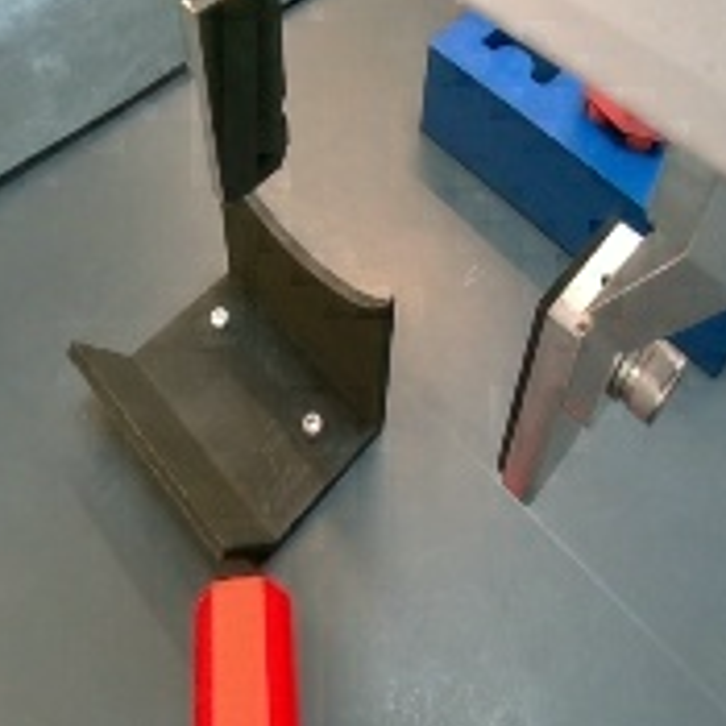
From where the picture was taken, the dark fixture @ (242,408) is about 13.2 inches away.
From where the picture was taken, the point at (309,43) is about 20.1 inches away.
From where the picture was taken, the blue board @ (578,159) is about 14.9 inches away.
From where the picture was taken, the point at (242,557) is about 11.7 inches away.
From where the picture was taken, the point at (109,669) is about 10.8 inches away.
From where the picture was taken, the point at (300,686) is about 10.9 inches away.
